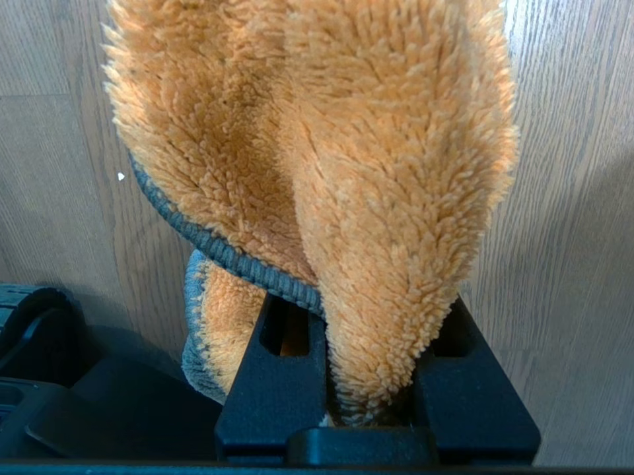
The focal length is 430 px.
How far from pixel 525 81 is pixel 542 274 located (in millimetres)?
208

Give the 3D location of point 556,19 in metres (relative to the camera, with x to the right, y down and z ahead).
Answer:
(0.204, -0.186, 0.357)

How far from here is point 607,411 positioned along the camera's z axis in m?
0.553

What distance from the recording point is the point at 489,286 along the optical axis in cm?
46.8

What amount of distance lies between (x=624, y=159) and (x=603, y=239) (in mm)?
86

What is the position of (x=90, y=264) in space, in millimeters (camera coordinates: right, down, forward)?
(-259, 30, 482)

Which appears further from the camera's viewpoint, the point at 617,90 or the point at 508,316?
the point at 508,316

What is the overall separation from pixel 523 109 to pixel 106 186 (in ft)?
1.370

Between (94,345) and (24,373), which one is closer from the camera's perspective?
(24,373)

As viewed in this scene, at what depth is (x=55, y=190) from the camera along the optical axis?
1.462ft

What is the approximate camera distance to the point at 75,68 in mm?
393

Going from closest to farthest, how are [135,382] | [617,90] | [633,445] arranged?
[617,90]
[135,382]
[633,445]

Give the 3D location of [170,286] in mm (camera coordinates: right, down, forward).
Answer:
(-170, 57, 489)

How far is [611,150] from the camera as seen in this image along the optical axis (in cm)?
40.3

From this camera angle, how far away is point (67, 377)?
0.495 meters

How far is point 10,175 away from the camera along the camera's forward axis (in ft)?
1.444

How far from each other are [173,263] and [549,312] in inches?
16.96

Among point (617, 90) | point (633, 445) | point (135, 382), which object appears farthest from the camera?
point (633, 445)

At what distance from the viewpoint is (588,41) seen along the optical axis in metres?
0.364

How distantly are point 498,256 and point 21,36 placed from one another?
20.03 inches

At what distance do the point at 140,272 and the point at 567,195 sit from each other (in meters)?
0.464

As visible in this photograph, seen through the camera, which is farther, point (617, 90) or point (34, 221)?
point (34, 221)

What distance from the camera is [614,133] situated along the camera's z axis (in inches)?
15.59
